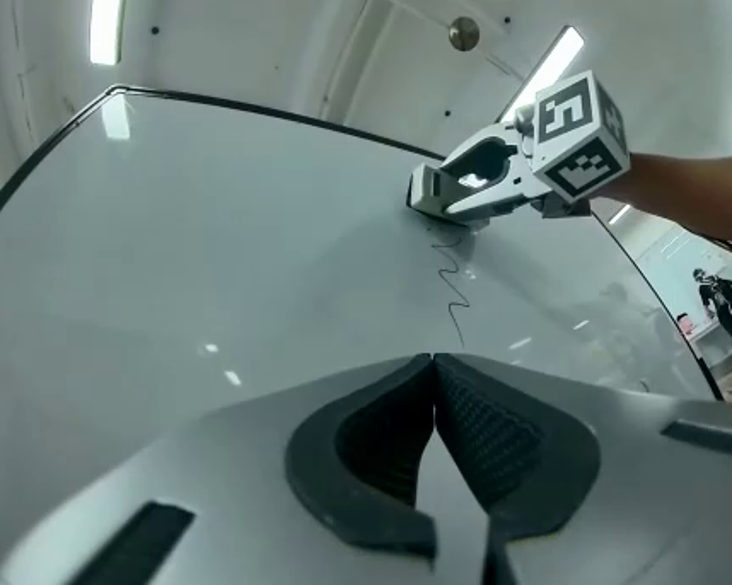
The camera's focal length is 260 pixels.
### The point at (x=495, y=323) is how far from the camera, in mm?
~242 mm

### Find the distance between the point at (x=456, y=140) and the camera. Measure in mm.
~2310 mm

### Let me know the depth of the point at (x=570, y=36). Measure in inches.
~30.0 in

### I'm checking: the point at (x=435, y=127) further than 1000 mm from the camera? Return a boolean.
true

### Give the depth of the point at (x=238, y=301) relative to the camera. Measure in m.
~0.183 m

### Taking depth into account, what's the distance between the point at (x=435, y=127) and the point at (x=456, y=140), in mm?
~336 mm

